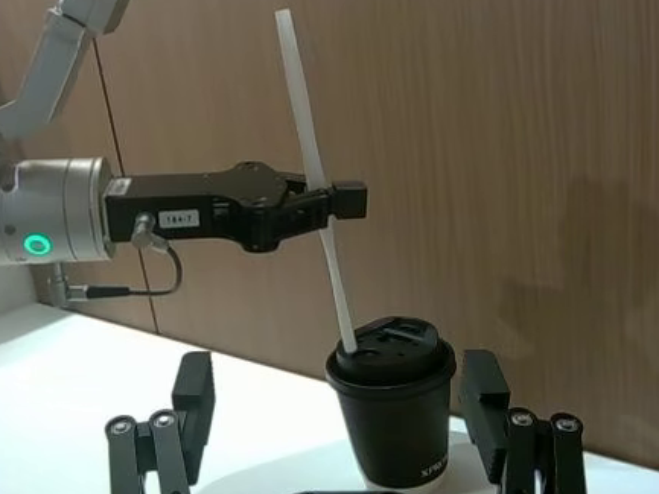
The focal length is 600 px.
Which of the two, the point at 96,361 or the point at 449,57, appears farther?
the point at 96,361

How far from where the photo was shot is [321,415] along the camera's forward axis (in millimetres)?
541

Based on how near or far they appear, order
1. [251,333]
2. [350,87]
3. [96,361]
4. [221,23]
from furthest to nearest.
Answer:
[96,361]
[251,333]
[221,23]
[350,87]

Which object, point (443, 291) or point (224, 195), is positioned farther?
point (443, 291)

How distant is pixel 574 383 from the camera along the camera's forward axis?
0.44 m

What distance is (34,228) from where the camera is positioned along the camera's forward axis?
30.0cm

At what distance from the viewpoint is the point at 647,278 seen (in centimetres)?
38.8

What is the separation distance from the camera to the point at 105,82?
27.14 inches

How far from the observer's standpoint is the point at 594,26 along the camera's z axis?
362mm

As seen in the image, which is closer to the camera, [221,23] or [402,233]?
[402,233]

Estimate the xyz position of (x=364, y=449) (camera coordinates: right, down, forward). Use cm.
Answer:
(2.4, 13.9, 41.3)

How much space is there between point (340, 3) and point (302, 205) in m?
0.22

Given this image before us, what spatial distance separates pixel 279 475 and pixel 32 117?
1.039 ft

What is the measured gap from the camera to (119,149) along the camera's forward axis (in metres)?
0.71

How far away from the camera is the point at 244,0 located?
521 mm

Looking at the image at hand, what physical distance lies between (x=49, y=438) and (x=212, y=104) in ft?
1.19

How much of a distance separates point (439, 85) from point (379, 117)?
2.25 inches

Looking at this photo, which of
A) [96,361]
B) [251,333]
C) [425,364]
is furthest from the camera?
[96,361]

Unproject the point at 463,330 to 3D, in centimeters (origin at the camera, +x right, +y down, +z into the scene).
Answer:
(10.7, 6.7, 48.7)

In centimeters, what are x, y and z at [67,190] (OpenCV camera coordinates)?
(-13.5, -2.9, 30.2)

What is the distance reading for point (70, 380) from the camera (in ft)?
2.23

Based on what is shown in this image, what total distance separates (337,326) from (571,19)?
1.082ft

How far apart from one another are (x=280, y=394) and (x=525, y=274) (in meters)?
0.27
